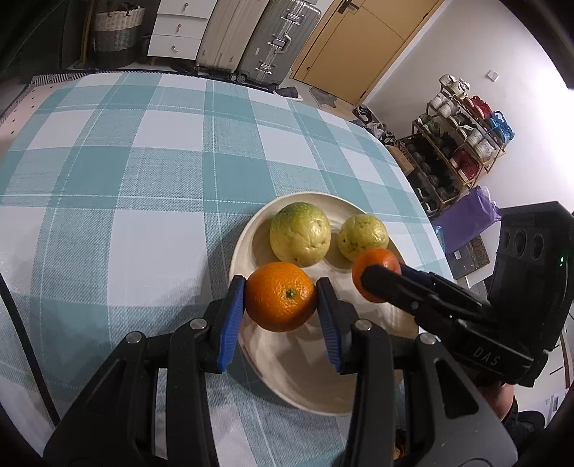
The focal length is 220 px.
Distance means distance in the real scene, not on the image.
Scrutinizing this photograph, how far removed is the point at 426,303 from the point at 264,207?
13.2 centimetres

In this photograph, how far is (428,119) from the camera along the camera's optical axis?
1.293 metres

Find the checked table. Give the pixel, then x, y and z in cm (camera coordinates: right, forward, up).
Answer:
(143, 179), at (-12.0, 16.2, 3.9)

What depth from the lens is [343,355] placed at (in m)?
0.068

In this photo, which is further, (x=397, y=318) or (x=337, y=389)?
(x=397, y=318)

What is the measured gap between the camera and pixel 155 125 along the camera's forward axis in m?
0.198

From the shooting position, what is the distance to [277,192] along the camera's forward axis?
0.224 meters

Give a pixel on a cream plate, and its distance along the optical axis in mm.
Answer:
[308, 380], 132 mm

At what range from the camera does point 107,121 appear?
170 millimetres

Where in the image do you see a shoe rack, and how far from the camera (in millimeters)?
(462, 143), 1101 millimeters

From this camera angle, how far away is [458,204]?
111.4 centimetres

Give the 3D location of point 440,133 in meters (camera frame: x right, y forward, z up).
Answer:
(1.216, 1.270, 0.698)

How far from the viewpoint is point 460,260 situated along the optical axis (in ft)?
3.929

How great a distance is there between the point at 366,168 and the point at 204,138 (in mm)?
266

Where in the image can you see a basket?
(114,36)

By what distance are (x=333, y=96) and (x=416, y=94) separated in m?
0.891

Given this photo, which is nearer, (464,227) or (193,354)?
(193,354)

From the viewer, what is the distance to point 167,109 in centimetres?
21.8

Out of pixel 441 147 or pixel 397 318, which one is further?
pixel 441 147

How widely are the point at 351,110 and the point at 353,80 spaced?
0.351 metres

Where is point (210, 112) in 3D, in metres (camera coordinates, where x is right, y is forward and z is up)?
(-0.092, 0.249, 0.145)
